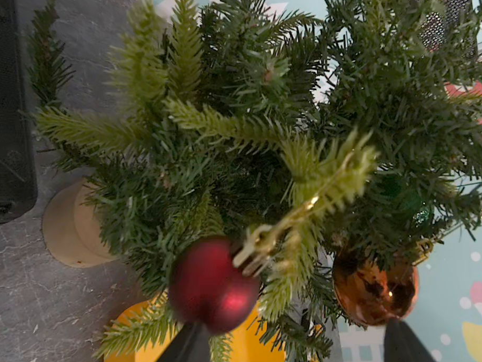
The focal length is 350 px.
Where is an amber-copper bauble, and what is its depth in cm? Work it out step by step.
Location: (377, 295)
Endpoints: (334, 284), (416, 299)
Size in the image = √((416 - 334)² + (299 - 284)²) = 83 px
Physical size ≈ 4.3 cm
Distance = focal length × physical size / size in the image = 350 × 4.3 / 83 = 18.1 cm
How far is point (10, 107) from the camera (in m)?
0.253
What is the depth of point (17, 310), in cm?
29.0
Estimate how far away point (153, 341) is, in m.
0.186
